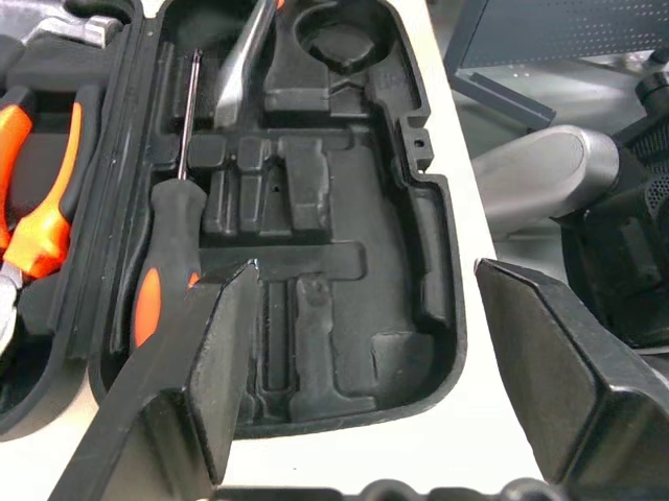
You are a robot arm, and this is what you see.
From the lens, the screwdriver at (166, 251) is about seven inches away.
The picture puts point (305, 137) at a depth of eight inches.
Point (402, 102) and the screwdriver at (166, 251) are five inches apart.
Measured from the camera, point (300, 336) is six inches away.
